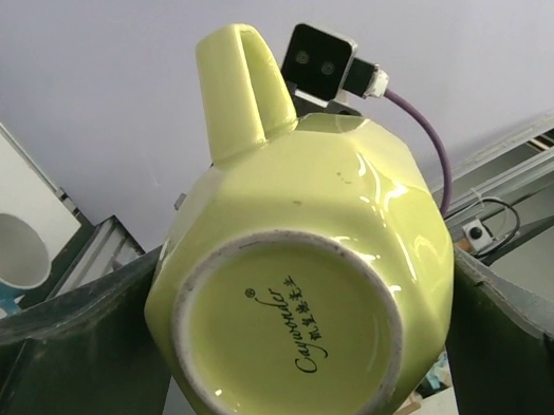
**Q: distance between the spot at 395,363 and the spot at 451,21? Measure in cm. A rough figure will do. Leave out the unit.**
79

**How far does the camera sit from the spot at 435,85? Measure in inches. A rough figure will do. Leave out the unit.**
31

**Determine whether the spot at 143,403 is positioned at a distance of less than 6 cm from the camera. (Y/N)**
N

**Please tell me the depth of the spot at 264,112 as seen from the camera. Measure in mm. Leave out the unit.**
127

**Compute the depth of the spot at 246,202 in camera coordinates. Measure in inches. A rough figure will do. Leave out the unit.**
4

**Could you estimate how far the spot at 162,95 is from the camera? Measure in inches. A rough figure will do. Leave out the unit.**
30

